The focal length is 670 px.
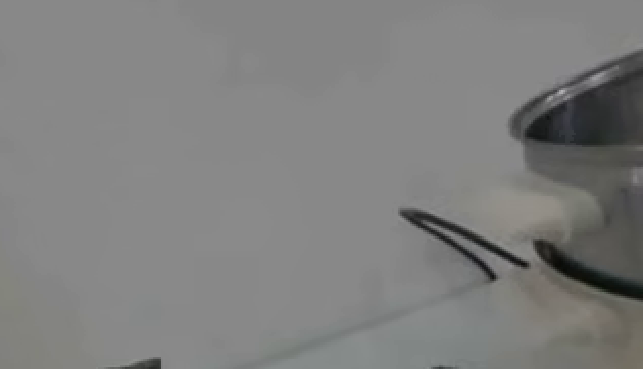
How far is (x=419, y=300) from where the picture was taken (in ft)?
2.369

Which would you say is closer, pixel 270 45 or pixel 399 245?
pixel 270 45

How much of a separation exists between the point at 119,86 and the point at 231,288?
0.224 m

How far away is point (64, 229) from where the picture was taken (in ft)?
2.014

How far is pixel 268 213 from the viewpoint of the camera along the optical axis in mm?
661

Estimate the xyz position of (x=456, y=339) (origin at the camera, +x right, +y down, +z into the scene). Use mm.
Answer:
(128, 150, 655)

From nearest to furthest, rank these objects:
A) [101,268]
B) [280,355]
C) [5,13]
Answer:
[5,13]
[101,268]
[280,355]

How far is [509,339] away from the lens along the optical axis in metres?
0.633

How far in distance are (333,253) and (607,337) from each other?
14.19 inches

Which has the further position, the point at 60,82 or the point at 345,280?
the point at 345,280

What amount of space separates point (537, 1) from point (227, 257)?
398 millimetres

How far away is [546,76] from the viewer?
710mm

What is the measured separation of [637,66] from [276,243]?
35.1cm

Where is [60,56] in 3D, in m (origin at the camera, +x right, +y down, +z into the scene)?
(-0.234, -0.115, 0.586)

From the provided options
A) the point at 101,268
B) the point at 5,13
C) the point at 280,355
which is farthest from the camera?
the point at 280,355

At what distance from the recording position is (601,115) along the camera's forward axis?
18.33 inches

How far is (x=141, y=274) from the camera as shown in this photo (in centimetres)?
64.0

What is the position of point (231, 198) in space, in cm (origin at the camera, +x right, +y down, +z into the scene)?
(-8.9, 1.4, 64.8)

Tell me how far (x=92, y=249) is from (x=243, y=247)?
0.146 metres

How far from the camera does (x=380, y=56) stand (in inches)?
25.96

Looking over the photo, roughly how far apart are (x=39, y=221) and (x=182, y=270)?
0.143 metres

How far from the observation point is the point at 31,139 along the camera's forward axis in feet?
1.943

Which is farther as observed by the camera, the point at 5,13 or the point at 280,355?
the point at 280,355
